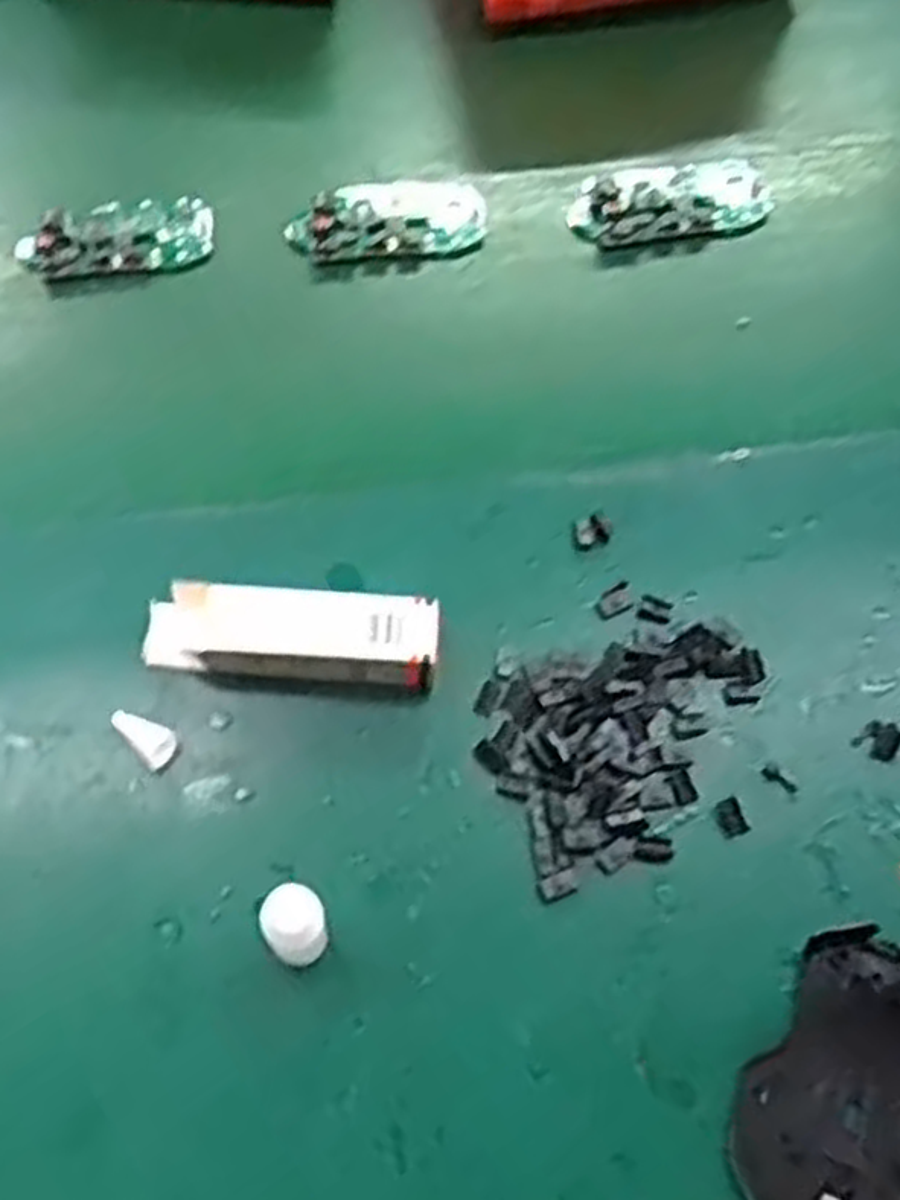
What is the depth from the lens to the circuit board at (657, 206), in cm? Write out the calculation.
Edges: (566, 217), (770, 190)
Physical span parallel to the image plane ≈ 10.5 cm
Span in pixels = √((770 − 566)² + (217 − 190)²) = 206 px
Focal length ≈ 1130 px
Depth = focal length × physical span / span in pixels = 1130 × 10.5 / 206 = 57.6 cm
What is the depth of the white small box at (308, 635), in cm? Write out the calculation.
Edges: (147, 622), (438, 646)
Physical span parallel to the image plane ≈ 12.0 cm
Span in pixels = √((438 − 147)² + (646 − 622)²) = 292 px
Depth = focal length × physical span / span in pixels = 1130 × 12.0 / 292 = 46.4 cm
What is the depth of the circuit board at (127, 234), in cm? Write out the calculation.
Edges: (14, 248), (215, 232)
Physical span parallel to the image plane ≈ 10.4 cm
Span in pixels = √((215 − 14)² + (248 − 232)²) = 202 px
Depth = focal length × physical span / span in pixels = 1130 × 10.4 / 202 = 58.2 cm
